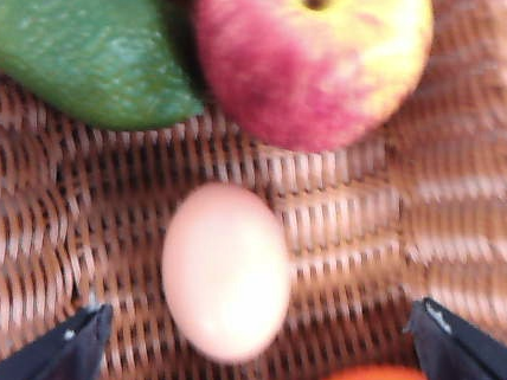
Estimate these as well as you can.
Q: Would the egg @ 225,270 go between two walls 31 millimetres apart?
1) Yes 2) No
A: 2
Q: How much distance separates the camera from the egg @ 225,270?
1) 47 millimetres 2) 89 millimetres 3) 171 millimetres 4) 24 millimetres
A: 3
